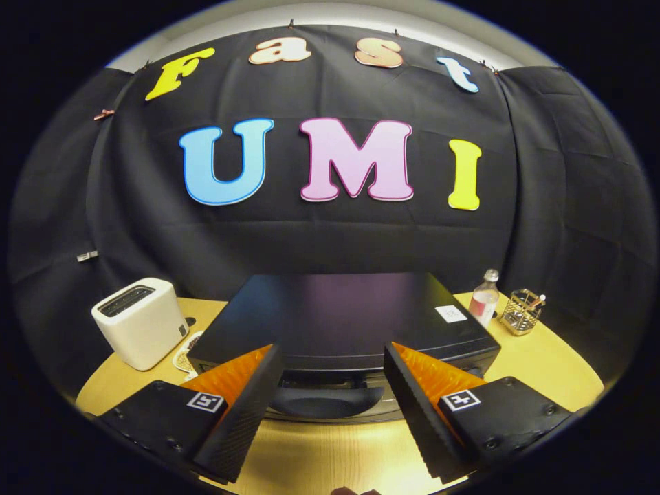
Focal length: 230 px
nearer of the point at (x=201, y=256) and the black toaster oven @ (x=336, y=320) = black toaster oven @ (x=336, y=320)
closer to viewer the point at (x=368, y=329) vs the point at (x=150, y=279) = point at (x=368, y=329)
depth at the point at (x=322, y=241) (inches) = 27.9
